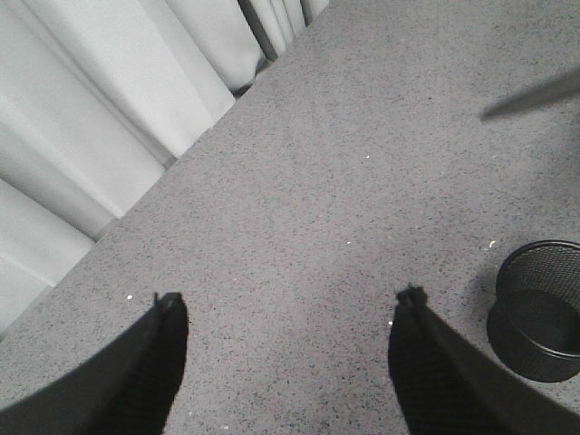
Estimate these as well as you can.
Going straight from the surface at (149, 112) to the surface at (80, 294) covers 0.232 m.
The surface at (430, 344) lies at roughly 0.089 m from the camera.
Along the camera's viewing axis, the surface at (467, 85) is 0.578 m out.
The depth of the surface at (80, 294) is 0.535 m.
